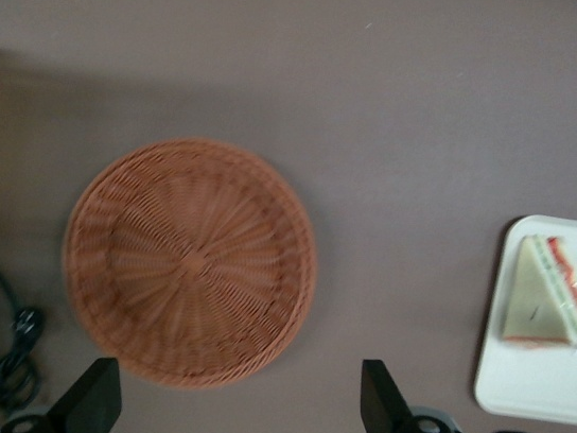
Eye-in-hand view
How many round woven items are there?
Just one

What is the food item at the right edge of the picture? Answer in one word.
Sandwich

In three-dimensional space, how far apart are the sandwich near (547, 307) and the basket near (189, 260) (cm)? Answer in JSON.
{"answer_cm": 46.7}

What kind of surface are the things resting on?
They are resting on a plain, smooth grey surface.

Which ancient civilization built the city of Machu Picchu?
The Inca civilization built Machu Picchu.

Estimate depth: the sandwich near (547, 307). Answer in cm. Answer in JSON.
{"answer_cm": 54.0}

